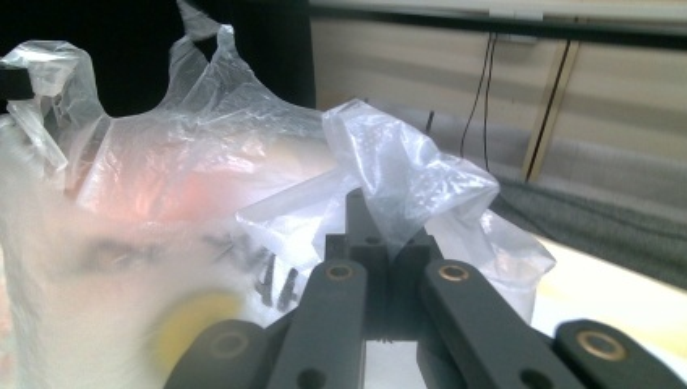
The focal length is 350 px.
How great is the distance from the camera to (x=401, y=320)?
8.2 cm

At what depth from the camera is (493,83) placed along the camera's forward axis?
1333 millimetres

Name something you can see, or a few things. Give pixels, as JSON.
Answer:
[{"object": "bag", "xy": [201, 162]}]

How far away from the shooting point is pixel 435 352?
0.225 ft

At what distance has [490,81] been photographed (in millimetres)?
1338

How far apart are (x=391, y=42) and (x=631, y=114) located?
35.12 inches

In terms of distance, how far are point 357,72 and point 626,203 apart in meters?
1.221

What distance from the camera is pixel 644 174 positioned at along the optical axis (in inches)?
56.20

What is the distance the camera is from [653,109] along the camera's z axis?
43.78 inches

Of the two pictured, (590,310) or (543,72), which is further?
(543,72)

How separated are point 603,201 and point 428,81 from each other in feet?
2.720

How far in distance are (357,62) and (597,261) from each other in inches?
55.48

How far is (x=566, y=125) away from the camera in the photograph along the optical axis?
4.223ft

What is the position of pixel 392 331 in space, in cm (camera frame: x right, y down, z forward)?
(1.2, 3.2, 8.3)

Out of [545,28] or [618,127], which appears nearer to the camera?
[545,28]

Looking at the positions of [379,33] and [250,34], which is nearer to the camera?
[250,34]

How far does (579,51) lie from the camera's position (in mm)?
1140

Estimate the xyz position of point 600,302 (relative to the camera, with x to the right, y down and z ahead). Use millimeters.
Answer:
(263, 111, 357)
